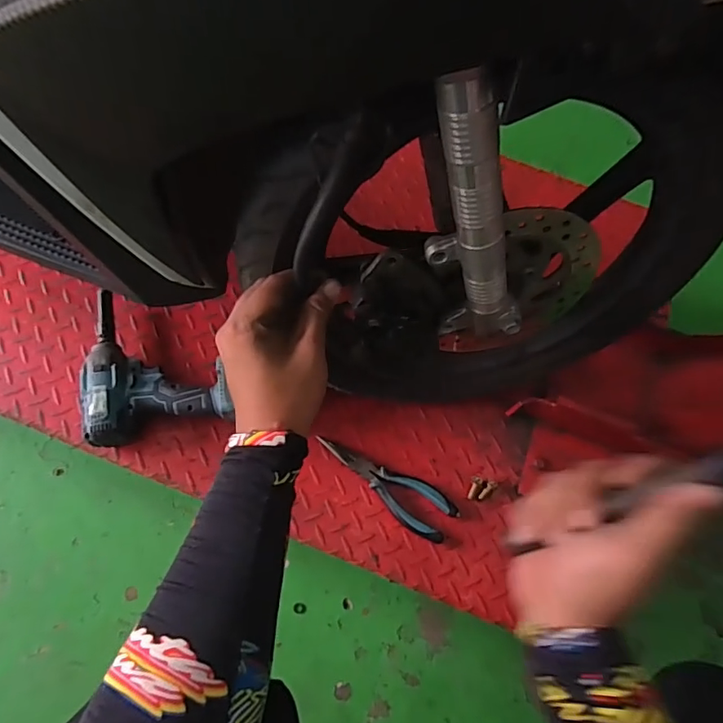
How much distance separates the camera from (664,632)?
0.751 meters

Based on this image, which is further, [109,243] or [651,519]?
[109,243]

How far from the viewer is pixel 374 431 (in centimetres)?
67.3

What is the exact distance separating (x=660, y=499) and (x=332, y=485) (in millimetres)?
401

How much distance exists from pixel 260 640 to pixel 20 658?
0.574 m

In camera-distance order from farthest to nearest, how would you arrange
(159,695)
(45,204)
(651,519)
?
(45,204) > (651,519) > (159,695)

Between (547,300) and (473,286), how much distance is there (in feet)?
0.423

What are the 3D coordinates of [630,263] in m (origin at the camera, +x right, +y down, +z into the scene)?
(0.281, -0.103, 0.546)

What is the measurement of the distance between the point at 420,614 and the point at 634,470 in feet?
1.668

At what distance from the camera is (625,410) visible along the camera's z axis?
74.9cm

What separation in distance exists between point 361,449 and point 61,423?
0.385m

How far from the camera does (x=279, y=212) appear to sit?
0.391m

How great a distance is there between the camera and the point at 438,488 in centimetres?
65.5

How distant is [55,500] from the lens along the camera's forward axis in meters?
0.742

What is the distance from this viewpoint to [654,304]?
23.02 inches

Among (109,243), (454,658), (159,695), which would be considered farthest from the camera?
(454,658)

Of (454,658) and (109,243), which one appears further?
(454,658)

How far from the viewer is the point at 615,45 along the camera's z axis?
1.021ft

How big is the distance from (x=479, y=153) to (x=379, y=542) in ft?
1.522

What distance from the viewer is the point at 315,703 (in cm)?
67.9

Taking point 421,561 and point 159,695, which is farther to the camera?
point 421,561

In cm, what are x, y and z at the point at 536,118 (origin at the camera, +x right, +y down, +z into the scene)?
(36.2, -50.4, 108.4)

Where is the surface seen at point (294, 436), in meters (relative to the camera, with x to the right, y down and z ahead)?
(-0.048, 0.053, 0.363)
